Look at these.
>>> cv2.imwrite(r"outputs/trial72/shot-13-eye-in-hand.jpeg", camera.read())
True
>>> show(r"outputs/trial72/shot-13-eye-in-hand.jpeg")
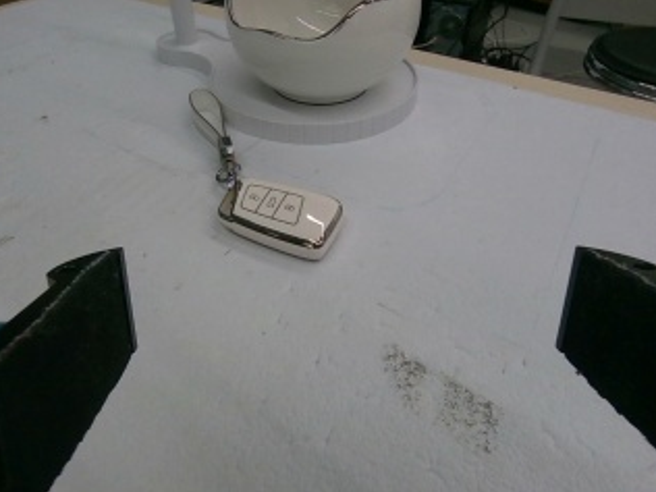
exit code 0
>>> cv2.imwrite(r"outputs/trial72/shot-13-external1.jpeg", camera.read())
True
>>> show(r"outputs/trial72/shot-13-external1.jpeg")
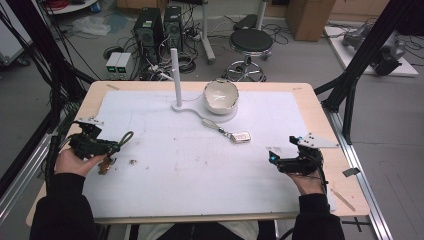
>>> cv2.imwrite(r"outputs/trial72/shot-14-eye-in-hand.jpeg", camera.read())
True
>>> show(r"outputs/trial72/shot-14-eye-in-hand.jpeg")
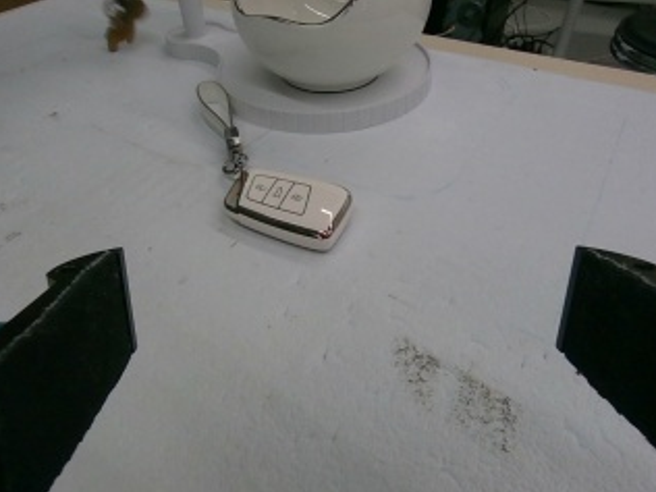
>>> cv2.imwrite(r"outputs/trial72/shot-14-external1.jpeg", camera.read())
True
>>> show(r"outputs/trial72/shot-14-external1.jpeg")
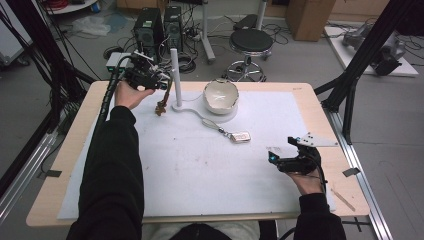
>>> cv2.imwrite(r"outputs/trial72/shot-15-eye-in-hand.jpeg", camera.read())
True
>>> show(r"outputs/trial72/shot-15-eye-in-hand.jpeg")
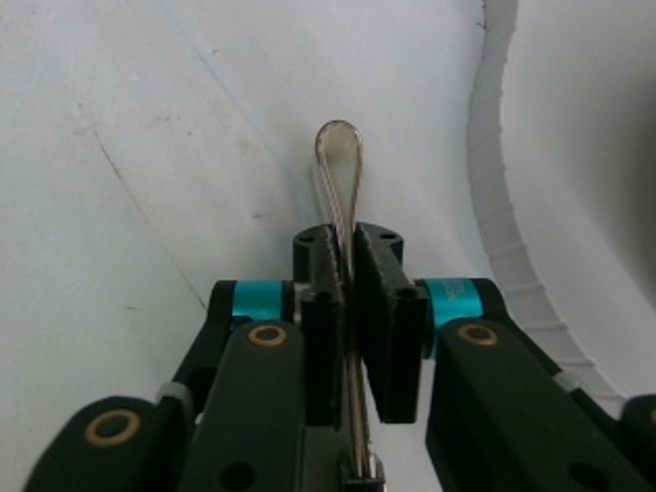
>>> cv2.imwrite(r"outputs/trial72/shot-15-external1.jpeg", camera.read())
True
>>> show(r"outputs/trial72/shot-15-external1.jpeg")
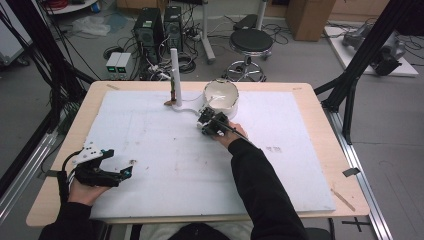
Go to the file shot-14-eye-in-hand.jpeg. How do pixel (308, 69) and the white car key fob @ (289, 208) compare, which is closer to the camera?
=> white car key fob @ (289, 208)
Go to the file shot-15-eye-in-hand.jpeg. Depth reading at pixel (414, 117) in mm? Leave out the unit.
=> 123
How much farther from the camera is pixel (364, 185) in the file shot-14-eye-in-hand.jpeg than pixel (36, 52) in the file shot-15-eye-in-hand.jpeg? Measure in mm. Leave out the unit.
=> 157
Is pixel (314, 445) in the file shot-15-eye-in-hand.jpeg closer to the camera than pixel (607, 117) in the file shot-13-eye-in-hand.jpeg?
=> Yes
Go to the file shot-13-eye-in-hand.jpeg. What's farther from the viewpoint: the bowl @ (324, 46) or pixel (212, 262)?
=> bowl @ (324, 46)
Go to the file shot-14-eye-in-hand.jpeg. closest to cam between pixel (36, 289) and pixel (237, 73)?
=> pixel (36, 289)
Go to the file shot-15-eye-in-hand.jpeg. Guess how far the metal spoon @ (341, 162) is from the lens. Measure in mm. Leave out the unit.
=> 114
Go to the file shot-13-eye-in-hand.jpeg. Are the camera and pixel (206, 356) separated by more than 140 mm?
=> Yes
